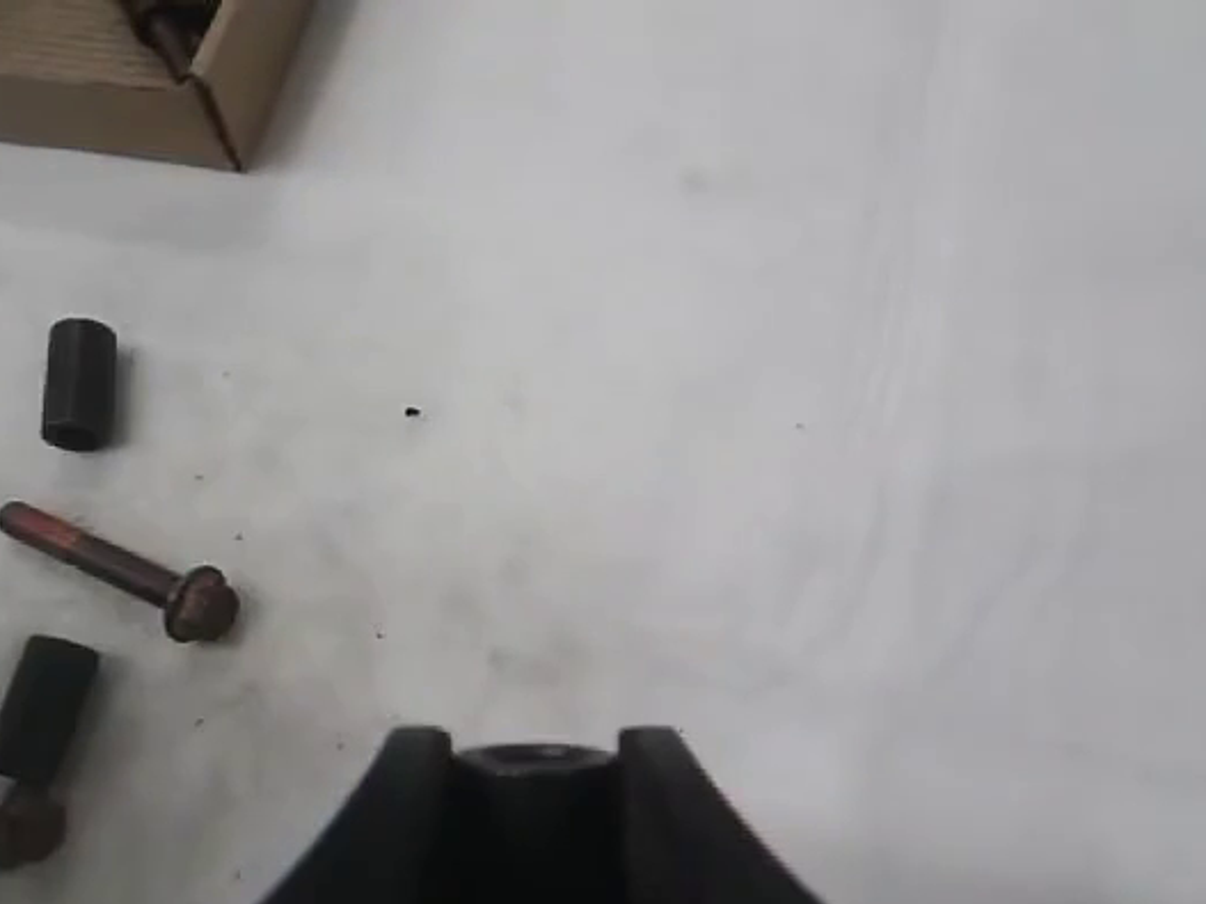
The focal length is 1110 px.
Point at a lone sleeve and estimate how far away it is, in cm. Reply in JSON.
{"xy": [78, 381], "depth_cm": 31.2}
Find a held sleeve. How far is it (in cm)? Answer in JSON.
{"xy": [534, 895], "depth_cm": 10.2}
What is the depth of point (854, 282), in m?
0.311
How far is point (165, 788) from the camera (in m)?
0.279
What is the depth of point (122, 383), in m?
0.328
